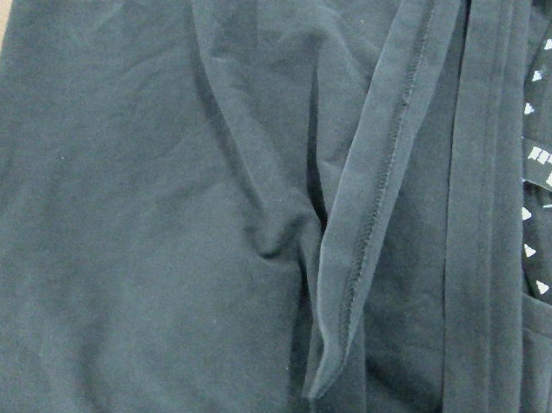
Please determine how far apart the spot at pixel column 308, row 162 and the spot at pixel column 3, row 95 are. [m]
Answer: 0.201
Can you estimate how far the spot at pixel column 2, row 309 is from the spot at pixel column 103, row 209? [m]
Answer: 0.083
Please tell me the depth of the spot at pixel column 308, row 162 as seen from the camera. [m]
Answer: 0.223
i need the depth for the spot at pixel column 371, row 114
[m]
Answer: 0.215
